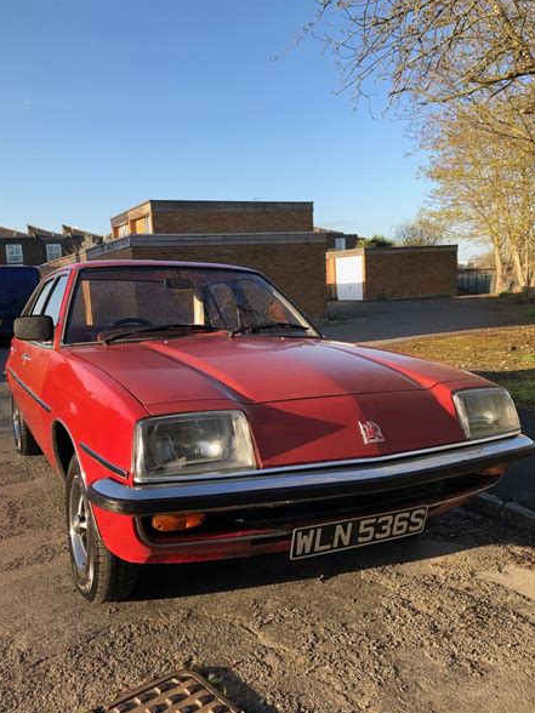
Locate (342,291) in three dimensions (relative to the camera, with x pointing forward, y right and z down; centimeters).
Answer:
(3700, 480, -414)

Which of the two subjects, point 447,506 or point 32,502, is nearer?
point 447,506

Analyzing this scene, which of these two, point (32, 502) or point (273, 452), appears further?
point (32, 502)

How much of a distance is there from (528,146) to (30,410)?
1482 centimetres

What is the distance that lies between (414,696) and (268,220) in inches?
1007

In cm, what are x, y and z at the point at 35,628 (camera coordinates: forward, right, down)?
(247, -100, 118)

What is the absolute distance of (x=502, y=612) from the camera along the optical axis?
102 inches

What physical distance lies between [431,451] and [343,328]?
51.3ft

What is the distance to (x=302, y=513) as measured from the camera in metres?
2.33

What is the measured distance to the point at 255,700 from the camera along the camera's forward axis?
1.99m

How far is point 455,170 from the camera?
1070 inches

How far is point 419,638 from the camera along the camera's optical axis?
93.8 inches

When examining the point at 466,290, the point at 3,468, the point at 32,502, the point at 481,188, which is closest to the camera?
the point at 32,502

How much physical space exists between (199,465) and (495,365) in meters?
7.60

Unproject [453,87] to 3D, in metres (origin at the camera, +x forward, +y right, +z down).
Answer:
(8.59, 2.73, -3.95)

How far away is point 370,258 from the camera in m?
34.2

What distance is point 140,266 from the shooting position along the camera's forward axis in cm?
397

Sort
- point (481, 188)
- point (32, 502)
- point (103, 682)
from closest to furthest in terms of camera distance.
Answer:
point (103, 682)
point (32, 502)
point (481, 188)

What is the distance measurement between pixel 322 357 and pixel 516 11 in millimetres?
6530

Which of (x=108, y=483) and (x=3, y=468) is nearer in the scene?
(x=108, y=483)

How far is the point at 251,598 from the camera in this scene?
270 cm

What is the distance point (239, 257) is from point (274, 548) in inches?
695

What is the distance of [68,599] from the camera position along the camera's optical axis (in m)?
2.71
